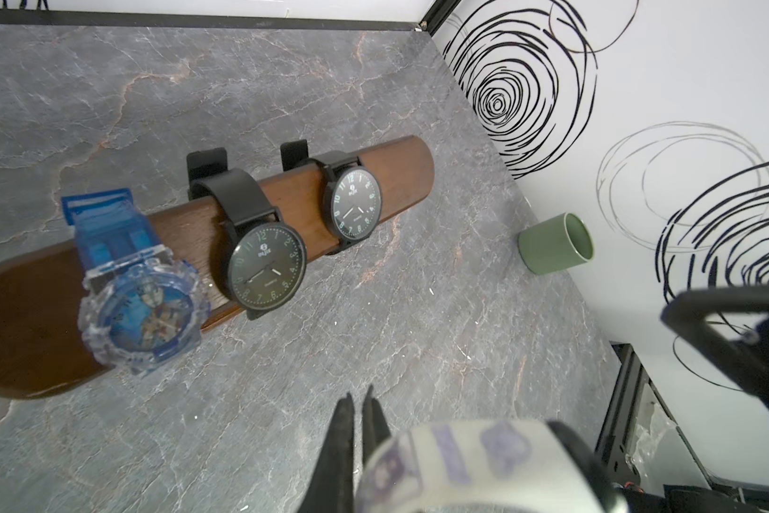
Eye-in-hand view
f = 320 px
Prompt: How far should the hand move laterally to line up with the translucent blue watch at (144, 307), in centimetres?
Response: Left 7.3 cm

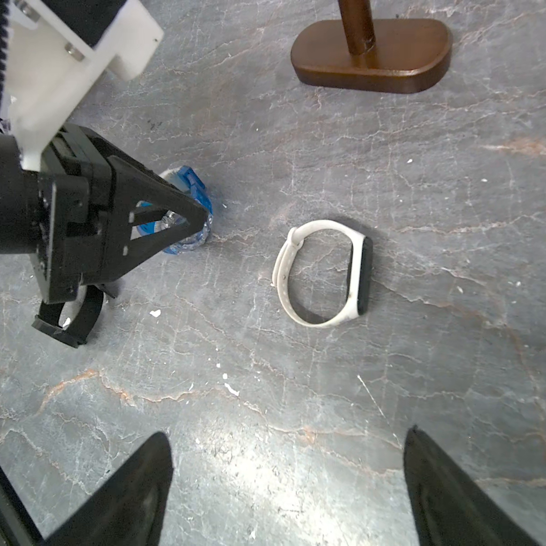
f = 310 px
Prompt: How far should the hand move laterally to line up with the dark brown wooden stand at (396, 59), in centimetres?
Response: Right 7.4 cm

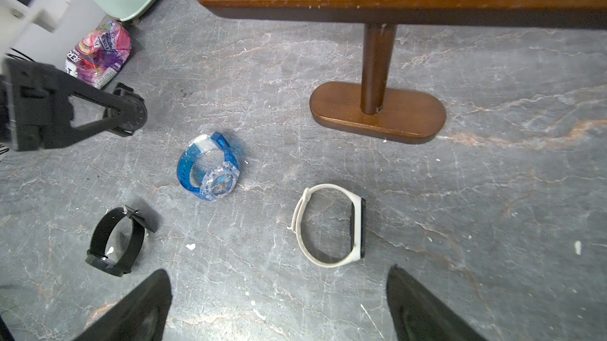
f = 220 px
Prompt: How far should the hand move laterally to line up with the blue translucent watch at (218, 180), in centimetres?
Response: Left 6.5 cm

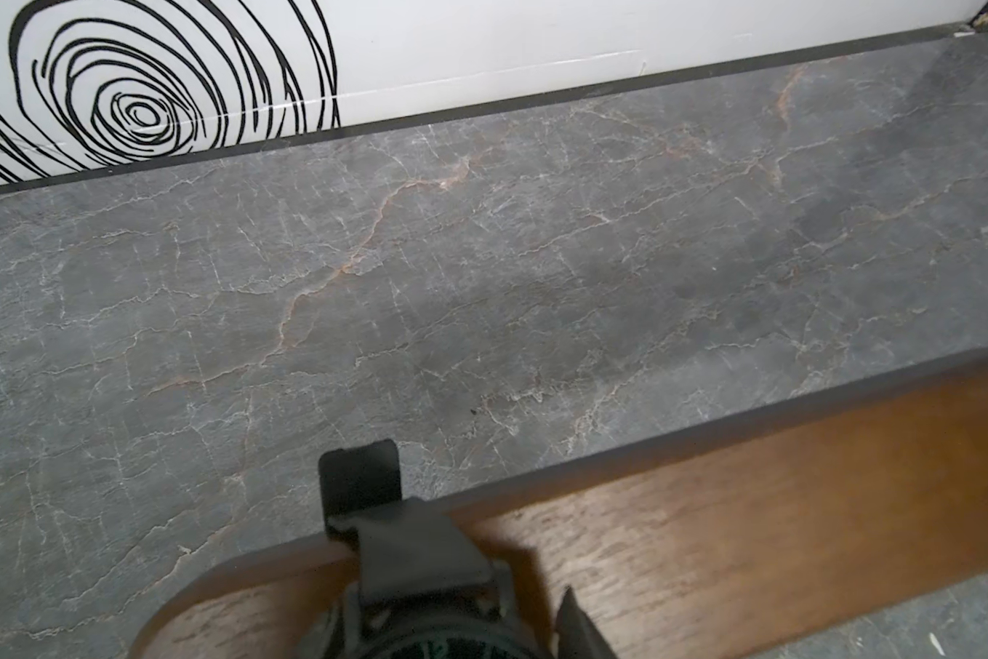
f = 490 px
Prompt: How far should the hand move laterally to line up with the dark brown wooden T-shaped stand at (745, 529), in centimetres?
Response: Right 6.6 cm

